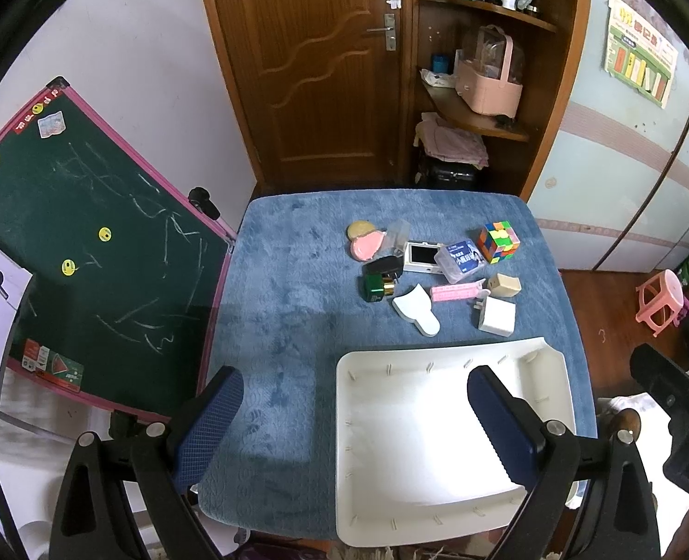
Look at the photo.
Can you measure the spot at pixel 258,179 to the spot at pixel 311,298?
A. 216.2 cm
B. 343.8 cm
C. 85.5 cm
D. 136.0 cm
D
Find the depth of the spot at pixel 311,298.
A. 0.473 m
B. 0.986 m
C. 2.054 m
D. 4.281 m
A
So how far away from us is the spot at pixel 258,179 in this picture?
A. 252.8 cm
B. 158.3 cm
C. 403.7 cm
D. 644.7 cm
B
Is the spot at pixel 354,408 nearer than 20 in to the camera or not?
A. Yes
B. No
A
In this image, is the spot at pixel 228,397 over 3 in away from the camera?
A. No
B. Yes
B
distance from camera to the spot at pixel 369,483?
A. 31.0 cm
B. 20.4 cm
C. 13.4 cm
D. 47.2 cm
A
